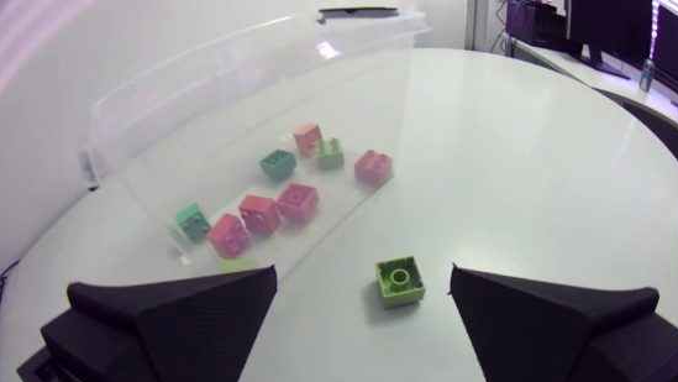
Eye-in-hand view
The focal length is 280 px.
- Estimate the lime-green duplo brick at [400, 280]'s real width, not how big it looks in the image. I need it in centimetres. Format: JSON
- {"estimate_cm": 3.3}
- Range to the container at [199, 131] (centimetres)? Format: JSON
- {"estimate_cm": 10.6}
